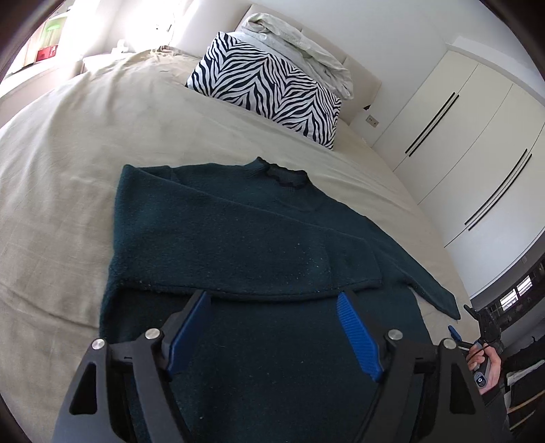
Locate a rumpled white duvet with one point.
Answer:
(300,44)

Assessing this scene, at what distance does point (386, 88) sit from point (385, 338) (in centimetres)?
245.1

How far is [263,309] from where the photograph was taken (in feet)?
0.610

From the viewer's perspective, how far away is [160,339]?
0.067 meters

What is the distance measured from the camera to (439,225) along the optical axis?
139.3 cm

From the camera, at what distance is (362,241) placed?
1.154ft

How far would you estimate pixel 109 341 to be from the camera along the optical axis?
0.101 meters

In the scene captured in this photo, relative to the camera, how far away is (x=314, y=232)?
30.0 cm

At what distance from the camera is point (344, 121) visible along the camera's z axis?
1.747 metres

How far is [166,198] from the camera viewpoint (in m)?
0.205

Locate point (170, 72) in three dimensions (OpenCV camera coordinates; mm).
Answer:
(-391, -619, 543)

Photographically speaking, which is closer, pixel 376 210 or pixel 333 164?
pixel 376 210

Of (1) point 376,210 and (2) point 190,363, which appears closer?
(2) point 190,363

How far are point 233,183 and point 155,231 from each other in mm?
139

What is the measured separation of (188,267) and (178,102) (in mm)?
433

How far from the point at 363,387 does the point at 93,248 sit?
11.95 inches

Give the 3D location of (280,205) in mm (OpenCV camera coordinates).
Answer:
(11, -42, 301)

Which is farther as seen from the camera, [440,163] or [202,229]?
[440,163]
